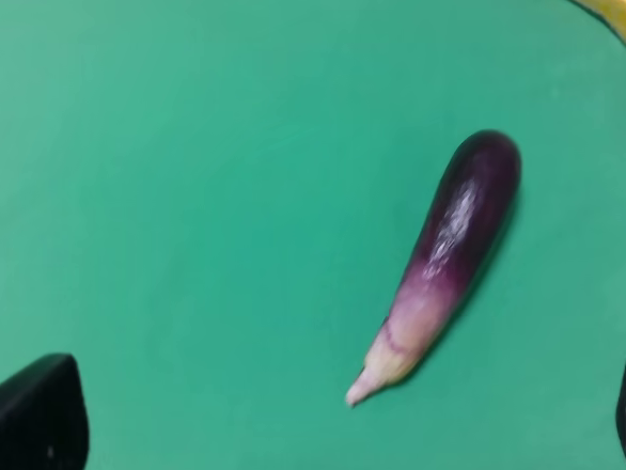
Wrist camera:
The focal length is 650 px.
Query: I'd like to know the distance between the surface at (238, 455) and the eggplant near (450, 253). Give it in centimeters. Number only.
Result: 15.5
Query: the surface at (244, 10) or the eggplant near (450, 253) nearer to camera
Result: eggplant near (450, 253)
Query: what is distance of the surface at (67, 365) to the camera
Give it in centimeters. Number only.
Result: 12.0
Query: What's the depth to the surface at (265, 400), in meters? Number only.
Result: 0.353
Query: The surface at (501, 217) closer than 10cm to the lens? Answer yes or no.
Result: No
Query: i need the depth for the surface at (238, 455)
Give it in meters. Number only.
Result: 0.347
